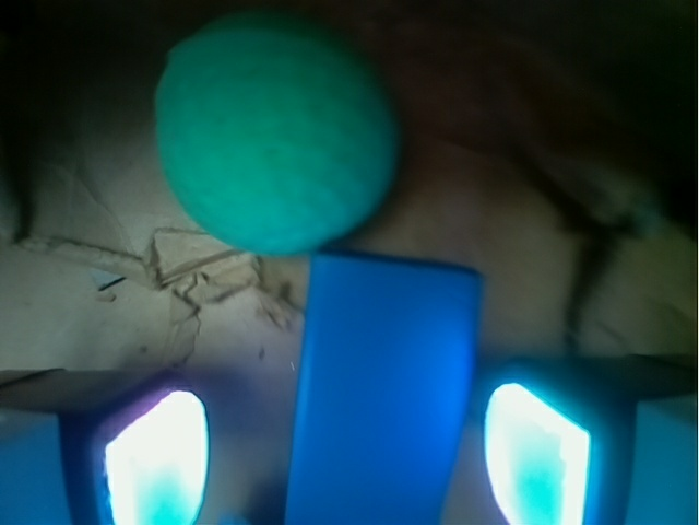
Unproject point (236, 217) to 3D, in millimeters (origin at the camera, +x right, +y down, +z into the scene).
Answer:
(-15, -8, 56)

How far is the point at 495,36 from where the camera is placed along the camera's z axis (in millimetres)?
82

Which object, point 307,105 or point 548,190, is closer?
point 307,105

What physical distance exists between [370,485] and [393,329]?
0.027 meters

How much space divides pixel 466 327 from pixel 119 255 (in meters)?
0.073

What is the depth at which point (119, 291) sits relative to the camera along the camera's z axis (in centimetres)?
7.7

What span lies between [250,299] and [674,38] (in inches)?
4.99

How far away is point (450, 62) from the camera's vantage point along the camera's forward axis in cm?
8.2

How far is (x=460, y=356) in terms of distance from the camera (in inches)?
2.41

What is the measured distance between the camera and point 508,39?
8.2 cm

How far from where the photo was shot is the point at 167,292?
78mm

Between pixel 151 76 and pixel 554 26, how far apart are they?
0.097 metres

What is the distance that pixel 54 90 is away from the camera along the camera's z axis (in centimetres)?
7.9

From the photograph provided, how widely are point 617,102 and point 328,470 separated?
103mm

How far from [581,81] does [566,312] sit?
0.055 meters

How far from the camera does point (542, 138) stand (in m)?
0.079

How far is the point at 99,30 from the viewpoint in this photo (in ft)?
0.262

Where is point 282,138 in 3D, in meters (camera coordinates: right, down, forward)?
(-0.007, -0.019, 0.052)

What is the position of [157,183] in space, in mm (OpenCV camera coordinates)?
(-39, -19, 79)

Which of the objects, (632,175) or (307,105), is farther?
(632,175)
